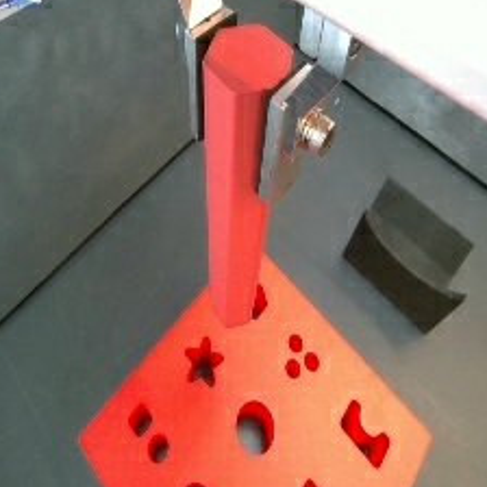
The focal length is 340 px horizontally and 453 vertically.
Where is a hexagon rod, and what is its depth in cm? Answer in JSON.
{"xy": [238, 179], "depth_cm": 14.2}
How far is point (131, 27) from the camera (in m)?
0.440
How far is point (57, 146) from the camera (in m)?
0.397
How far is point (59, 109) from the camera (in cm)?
39.3
